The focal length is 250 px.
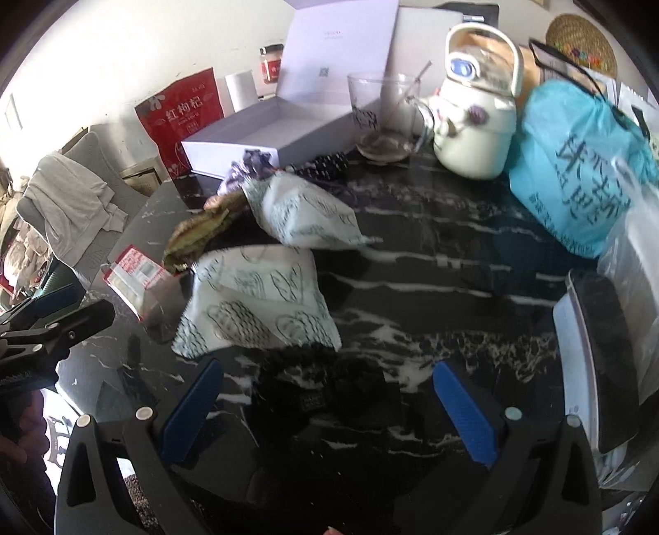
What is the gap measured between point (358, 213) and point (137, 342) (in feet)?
0.791

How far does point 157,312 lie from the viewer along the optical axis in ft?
0.624

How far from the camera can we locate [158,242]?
251 millimetres

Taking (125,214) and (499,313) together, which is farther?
(125,214)

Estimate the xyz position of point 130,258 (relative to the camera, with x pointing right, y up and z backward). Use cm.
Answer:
(-23.3, 3.1, -23.1)

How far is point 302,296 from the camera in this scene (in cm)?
14.8

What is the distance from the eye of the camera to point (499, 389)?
0.129 m

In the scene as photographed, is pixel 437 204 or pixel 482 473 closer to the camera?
pixel 482 473

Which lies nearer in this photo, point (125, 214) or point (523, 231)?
point (523, 231)

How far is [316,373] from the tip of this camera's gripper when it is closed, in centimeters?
3.2

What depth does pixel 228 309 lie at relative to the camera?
0.437 feet

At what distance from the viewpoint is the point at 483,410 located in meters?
0.065

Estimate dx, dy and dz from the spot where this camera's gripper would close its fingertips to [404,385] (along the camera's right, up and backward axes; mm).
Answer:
(46, -26, -13)

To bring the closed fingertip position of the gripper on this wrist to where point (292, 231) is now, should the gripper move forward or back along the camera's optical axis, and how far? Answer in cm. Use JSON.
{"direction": "forward", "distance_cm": 2.6}

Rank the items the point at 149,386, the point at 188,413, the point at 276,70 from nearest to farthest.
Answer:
the point at 188,413 → the point at 149,386 → the point at 276,70

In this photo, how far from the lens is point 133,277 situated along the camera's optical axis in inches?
8.26

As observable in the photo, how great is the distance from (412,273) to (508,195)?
0.192 m

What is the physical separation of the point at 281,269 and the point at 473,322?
5.46 inches

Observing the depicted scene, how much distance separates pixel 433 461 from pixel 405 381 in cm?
5.5

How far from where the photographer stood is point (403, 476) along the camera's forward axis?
11.0 cm

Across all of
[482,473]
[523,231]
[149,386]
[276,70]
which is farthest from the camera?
[276,70]

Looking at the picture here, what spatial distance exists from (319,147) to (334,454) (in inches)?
11.47

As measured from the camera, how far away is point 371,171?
0.912 ft

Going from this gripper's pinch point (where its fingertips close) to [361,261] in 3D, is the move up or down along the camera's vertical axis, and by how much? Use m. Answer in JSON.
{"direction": "up", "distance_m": 0.055}

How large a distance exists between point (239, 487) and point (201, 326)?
0.341 feet

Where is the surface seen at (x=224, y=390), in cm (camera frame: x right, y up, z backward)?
(-7.0, -7.2, -15.0)

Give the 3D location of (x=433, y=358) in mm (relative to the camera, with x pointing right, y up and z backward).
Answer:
(68, -48, -150)
